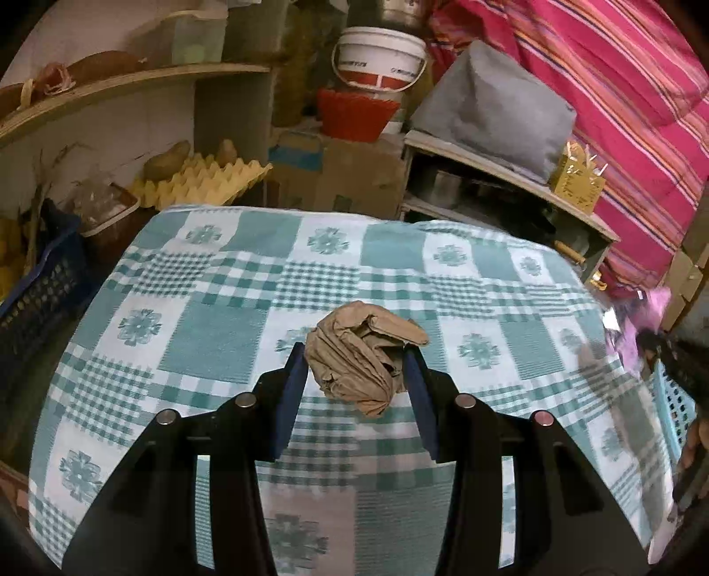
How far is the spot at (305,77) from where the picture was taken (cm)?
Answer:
68.2 centimetres.
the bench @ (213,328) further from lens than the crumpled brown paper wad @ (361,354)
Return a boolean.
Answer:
True
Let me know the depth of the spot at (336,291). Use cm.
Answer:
26.8 centimetres.
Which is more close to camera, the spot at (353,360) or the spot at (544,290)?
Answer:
The spot at (353,360).
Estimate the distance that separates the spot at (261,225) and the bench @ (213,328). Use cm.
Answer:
15.6 centimetres.
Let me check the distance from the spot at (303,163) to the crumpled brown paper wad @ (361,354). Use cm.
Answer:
64.0 centimetres.
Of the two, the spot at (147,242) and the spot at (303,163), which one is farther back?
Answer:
The spot at (303,163).
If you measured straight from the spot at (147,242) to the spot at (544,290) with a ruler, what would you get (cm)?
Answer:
55.0 centimetres.
